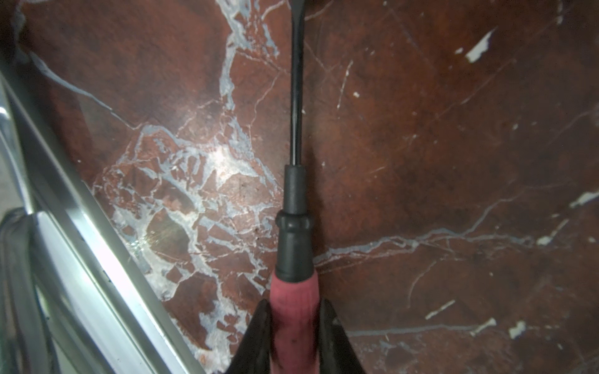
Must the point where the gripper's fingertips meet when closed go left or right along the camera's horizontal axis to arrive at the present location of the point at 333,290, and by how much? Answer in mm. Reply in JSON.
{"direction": "right", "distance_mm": 21}

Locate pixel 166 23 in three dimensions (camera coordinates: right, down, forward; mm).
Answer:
(-54, -67, 92)

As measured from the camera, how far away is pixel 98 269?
11.1 cm

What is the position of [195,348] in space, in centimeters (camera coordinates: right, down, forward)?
(-5.1, 8.0, 11.3)

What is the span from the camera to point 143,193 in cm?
10.3

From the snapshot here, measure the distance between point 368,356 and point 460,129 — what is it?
0.354 feet

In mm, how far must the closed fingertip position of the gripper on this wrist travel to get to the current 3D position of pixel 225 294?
35

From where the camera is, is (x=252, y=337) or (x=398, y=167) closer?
(x=252, y=337)

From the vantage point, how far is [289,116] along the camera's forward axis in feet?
0.304

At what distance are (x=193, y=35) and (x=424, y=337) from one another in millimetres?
168

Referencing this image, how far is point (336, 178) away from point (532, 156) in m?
0.081

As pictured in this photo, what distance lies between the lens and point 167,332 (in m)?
0.113

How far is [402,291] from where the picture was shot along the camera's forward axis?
0.326ft

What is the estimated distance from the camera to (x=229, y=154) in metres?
0.097

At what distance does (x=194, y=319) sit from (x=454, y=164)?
0.143 m

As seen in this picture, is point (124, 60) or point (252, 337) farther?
point (124, 60)

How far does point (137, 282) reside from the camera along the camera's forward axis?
110 millimetres

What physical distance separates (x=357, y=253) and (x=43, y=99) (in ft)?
0.539

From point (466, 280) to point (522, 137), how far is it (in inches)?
2.43

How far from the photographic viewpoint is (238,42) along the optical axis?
90mm

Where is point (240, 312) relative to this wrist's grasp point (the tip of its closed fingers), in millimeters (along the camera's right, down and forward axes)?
(-25, 8, 13)

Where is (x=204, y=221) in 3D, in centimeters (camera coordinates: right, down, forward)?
(-4.2, 1.5, 10.2)

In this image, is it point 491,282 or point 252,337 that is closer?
point 252,337

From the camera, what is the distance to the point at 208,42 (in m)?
0.091

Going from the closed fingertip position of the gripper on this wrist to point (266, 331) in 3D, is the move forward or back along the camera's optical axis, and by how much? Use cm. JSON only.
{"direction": "back", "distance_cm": 1.9}
